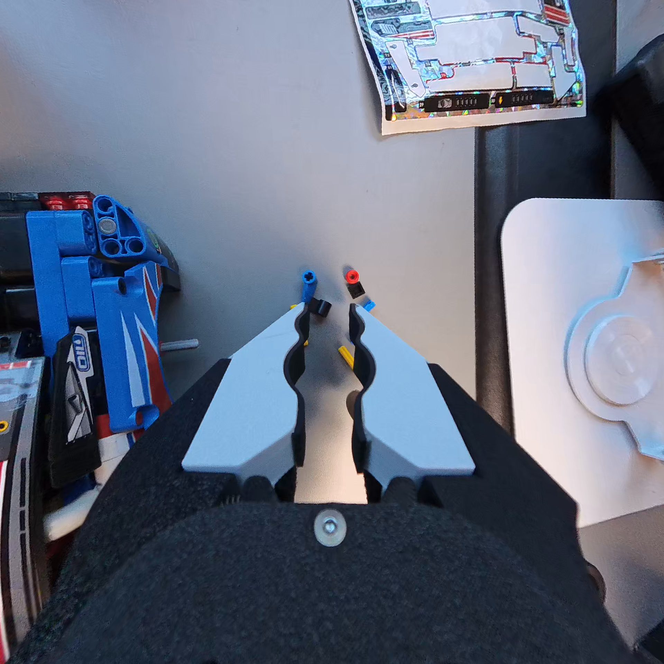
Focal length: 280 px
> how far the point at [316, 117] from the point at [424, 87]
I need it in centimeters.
6.7
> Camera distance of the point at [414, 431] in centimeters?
7.1
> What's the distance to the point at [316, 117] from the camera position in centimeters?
16.0
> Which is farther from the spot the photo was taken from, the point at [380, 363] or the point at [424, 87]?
point at [424, 87]
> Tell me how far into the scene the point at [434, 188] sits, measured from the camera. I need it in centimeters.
17.5
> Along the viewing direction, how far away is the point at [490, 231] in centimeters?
18.3
